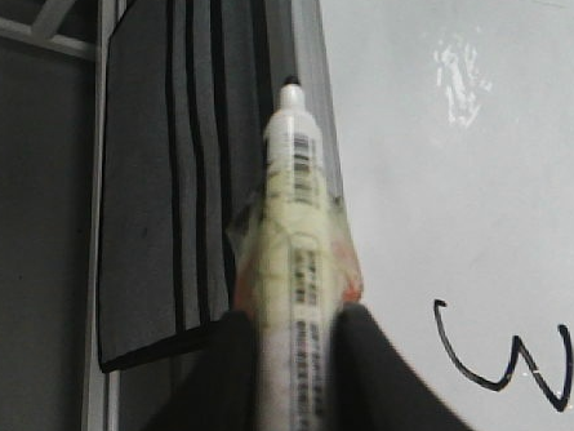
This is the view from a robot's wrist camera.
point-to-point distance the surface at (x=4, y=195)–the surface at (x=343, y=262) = 103.5 centimeters
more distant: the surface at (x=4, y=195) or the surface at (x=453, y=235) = the surface at (x=4, y=195)
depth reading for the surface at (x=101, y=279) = 65.1 centimeters
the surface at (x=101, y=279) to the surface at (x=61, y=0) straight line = 54.8 centimeters
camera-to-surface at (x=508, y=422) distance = 28.3 centimeters
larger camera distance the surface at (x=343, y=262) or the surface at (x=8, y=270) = the surface at (x=8, y=270)
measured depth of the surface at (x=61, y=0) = 98.5 centimeters
